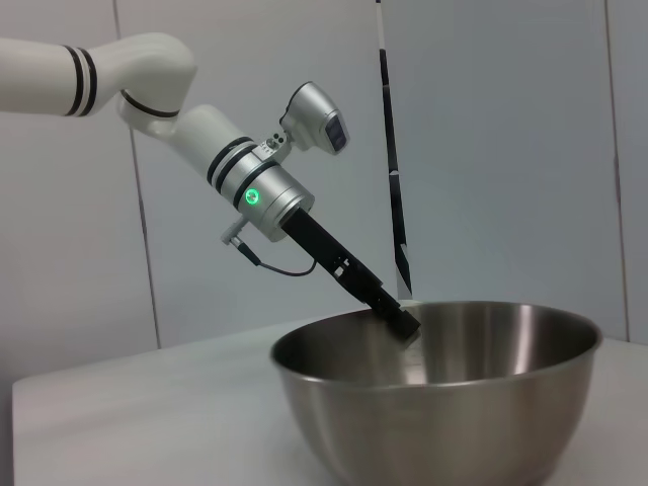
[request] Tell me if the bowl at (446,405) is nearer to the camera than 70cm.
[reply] Yes.
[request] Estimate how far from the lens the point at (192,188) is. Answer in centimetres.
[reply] 87.1
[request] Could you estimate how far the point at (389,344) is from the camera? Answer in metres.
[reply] 0.524
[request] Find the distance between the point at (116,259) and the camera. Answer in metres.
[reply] 0.827
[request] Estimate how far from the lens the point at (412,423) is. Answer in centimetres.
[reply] 32.7
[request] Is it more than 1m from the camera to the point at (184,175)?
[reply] No.
